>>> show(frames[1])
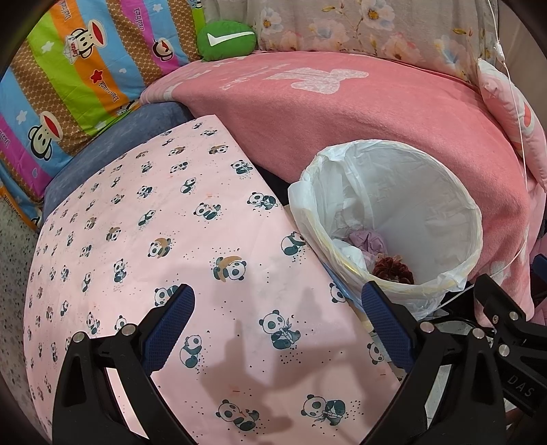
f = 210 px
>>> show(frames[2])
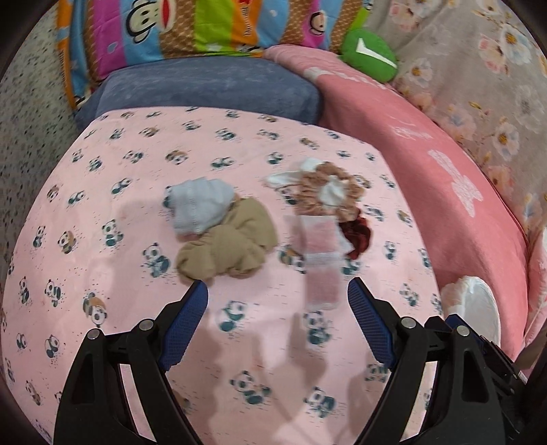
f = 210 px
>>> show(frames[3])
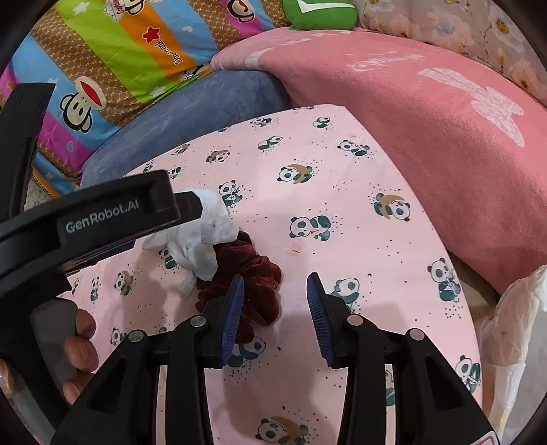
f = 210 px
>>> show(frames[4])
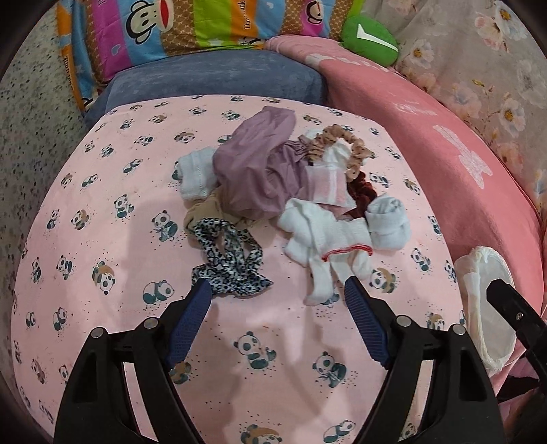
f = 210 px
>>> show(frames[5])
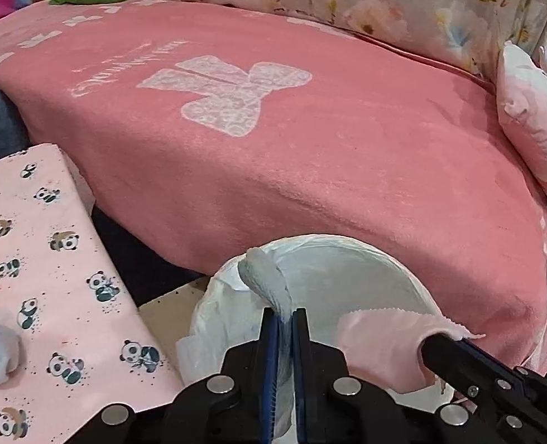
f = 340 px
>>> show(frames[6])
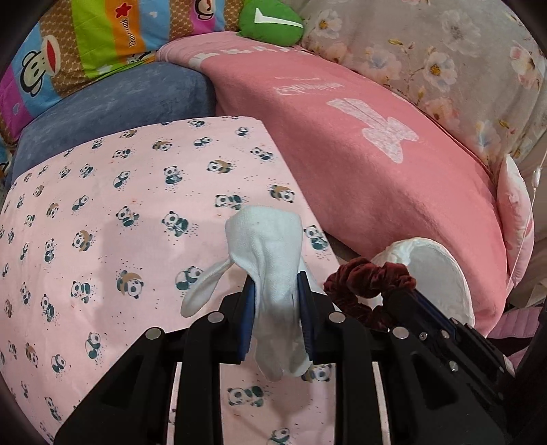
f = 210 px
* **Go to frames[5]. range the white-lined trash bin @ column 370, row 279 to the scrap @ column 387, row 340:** 0.221 meters
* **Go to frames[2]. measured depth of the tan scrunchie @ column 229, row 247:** 0.177 meters
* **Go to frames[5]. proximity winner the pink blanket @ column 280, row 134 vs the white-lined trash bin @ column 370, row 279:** the white-lined trash bin
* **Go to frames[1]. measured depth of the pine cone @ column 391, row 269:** 0.334 meters
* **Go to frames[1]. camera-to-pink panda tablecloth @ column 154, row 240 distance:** 0.232 meters
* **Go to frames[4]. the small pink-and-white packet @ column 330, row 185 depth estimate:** 0.204 meters
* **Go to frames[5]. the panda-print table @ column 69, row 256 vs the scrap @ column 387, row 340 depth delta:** 0.145 meters
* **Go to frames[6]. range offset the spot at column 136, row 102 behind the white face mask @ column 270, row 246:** 0.298 meters
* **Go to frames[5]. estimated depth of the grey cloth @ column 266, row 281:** 0.135 meters
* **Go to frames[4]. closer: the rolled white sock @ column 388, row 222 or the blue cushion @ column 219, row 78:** the rolled white sock
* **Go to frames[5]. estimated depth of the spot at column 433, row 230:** 0.367 meters
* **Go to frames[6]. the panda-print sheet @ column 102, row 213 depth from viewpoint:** 0.206 meters
